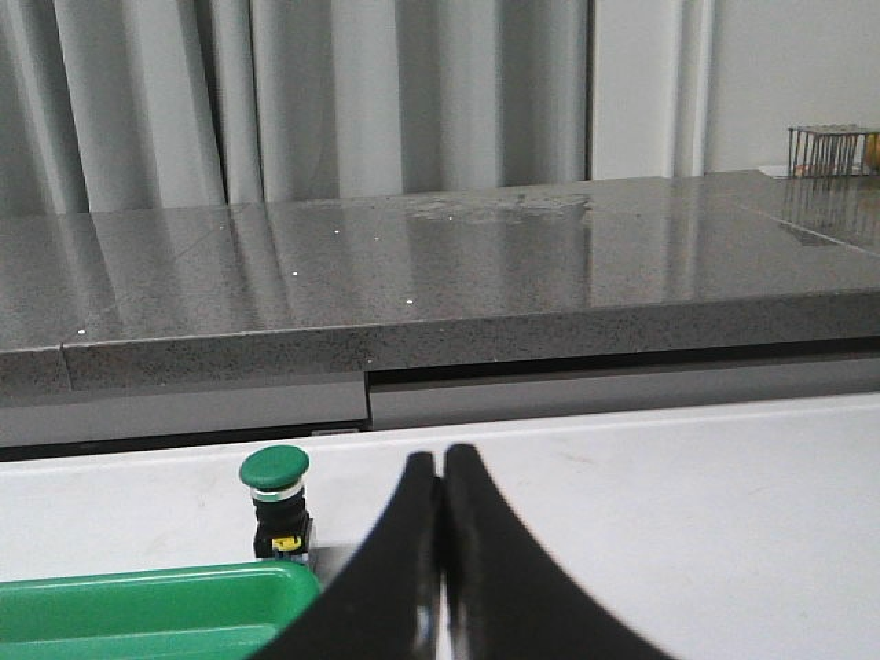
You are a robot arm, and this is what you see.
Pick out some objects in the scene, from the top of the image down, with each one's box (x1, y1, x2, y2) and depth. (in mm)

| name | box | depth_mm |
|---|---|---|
| gray curtain | [0, 0, 588, 216] | 1060 |
| metal wire basket | [788, 125, 880, 179] | 992 |
| black bottle with green cap | [239, 446, 312, 564] | 372 |
| green tray | [0, 561, 319, 660] | 372 |

